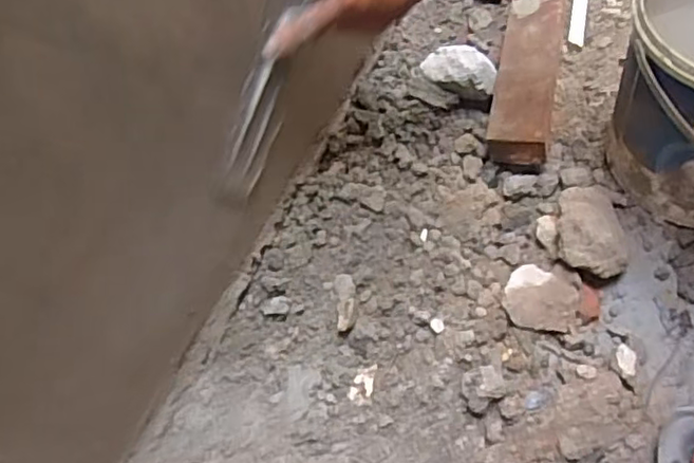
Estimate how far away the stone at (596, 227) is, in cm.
63.0
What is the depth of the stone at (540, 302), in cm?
60.1
